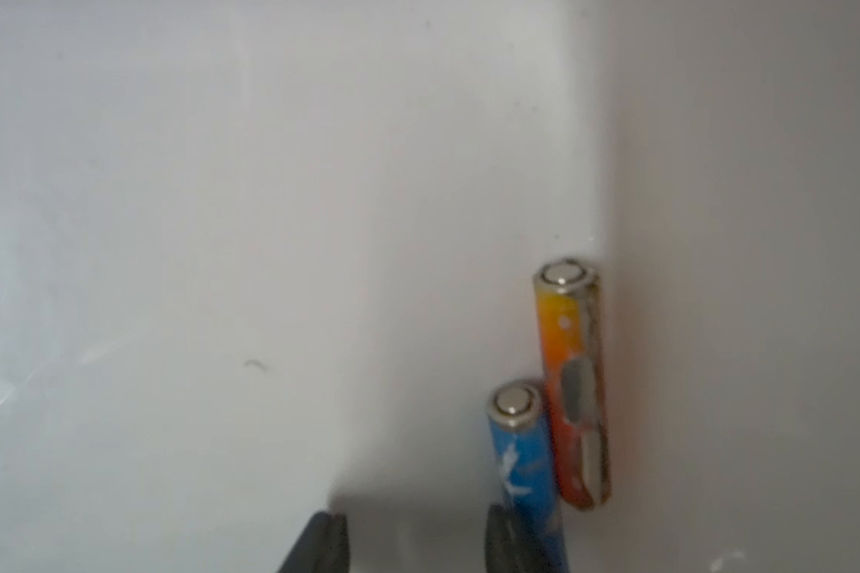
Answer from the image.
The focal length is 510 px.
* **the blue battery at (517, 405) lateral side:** right
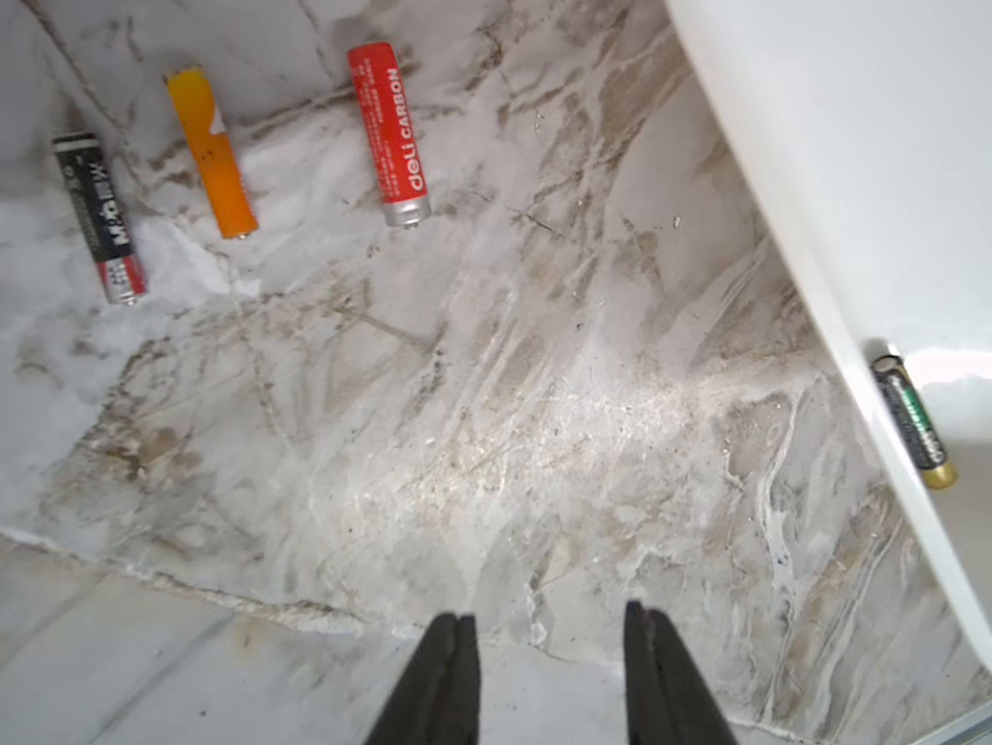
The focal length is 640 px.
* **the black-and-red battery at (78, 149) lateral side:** left
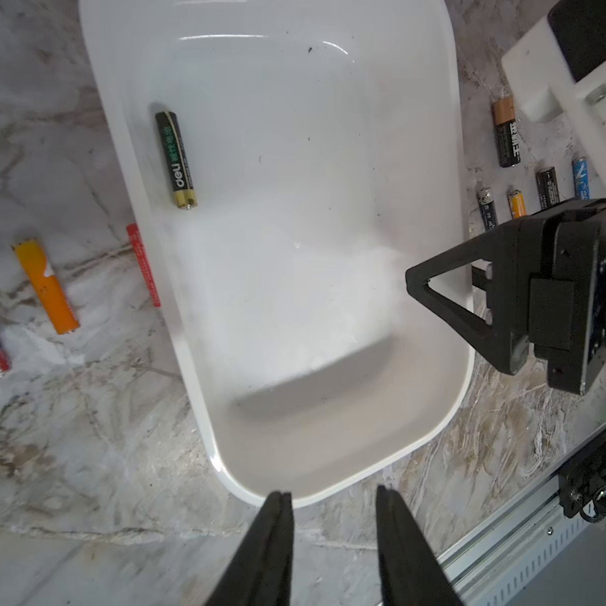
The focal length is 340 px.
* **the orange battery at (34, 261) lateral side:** left
